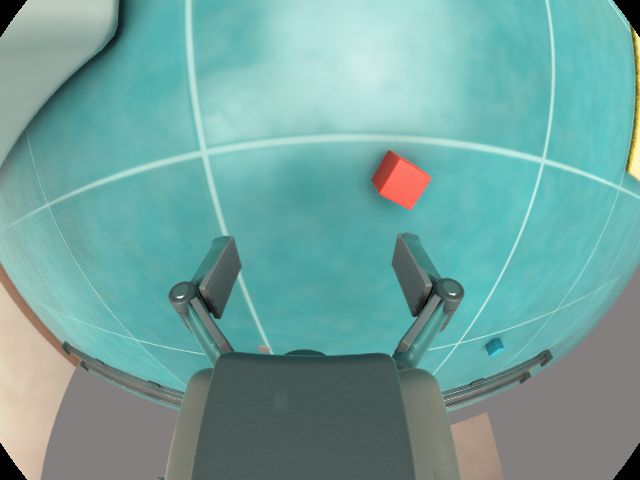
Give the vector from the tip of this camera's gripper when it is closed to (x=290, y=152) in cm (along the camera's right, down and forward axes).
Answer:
(-2.4, -8.5, 5.7)

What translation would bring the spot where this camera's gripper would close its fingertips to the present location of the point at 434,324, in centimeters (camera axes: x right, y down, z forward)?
(5.0, 2.9, -5.5)

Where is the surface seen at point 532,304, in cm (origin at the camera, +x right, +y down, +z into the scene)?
(49.6, 15.1, 35.3)

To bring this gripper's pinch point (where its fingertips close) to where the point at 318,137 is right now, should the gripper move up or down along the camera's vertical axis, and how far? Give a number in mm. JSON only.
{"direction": "up", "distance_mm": 96}

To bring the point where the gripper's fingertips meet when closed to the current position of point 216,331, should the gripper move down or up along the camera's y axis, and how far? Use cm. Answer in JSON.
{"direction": "down", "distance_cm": 2.8}

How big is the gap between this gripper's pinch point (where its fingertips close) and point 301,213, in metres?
0.099

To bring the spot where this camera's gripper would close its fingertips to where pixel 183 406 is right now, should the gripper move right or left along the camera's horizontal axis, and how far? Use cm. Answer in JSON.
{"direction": "left", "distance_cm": 3.2}

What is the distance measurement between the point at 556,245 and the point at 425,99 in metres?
0.378

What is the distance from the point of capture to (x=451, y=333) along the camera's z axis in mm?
376

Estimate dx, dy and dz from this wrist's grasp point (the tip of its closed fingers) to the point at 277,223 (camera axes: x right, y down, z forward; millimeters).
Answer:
(-42, -23, 99)

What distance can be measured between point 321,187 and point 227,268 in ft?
0.416

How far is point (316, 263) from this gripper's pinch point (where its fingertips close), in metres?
0.131

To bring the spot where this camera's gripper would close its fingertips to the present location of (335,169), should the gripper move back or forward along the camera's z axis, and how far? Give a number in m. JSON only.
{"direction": "forward", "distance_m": 0.067}

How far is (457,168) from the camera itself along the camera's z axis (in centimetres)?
19.8

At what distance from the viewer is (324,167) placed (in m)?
0.202

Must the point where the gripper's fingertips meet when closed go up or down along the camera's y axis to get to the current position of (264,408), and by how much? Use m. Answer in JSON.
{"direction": "down", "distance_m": 0.018}

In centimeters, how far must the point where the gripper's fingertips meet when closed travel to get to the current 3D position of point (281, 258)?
13.3

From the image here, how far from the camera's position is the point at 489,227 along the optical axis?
237 mm

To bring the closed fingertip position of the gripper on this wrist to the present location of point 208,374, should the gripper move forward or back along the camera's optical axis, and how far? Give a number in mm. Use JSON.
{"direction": "back", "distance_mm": 88}

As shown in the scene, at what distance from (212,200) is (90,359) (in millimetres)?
1443
